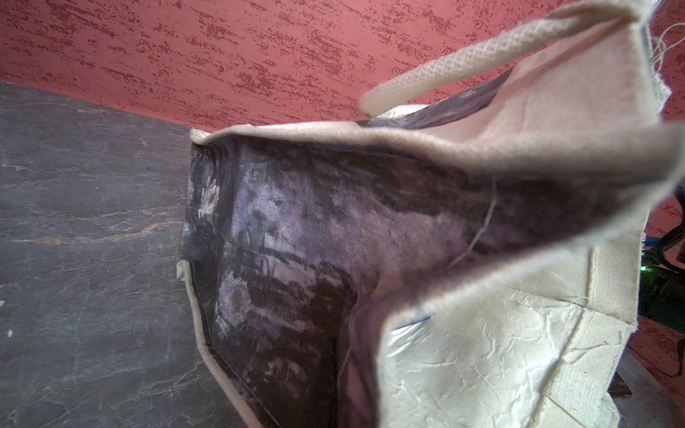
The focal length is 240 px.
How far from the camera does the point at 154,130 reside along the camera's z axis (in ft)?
1.42

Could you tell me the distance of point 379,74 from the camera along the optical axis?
51.6 centimetres

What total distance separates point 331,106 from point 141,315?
1.555 ft

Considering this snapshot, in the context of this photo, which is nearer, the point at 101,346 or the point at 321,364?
the point at 321,364

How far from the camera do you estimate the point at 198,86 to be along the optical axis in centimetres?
46.6

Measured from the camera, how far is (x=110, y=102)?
45.4cm

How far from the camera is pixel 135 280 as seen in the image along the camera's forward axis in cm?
23.9

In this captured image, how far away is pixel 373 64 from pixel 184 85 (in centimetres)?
37.4

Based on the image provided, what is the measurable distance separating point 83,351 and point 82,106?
0.42 metres

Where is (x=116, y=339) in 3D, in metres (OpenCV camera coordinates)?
(-0.188, 0.100, 0.201)

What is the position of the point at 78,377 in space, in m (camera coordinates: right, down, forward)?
(-0.194, 0.115, 0.177)

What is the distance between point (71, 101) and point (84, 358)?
44.0cm

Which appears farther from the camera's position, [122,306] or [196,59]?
[196,59]

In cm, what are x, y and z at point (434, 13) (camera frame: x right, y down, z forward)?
(18.3, -36.4, 46.7)

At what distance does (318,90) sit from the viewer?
0.51 metres

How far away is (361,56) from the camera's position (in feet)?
1.60

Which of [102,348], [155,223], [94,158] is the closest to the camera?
[102,348]

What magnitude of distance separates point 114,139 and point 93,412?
0.36 metres

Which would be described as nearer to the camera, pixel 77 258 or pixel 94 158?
pixel 77 258

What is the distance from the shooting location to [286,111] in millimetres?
527

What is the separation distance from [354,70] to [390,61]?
78 millimetres

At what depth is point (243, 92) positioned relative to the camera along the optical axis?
0.49 meters

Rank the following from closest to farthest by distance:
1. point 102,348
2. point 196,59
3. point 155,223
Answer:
1. point 102,348
2. point 155,223
3. point 196,59
